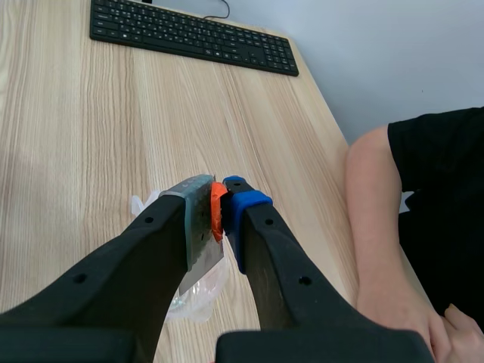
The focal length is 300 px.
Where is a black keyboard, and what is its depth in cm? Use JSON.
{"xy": [188, 34], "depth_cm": 56.9}
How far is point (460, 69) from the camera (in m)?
0.610
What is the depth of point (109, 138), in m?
0.401
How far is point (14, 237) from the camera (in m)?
0.300
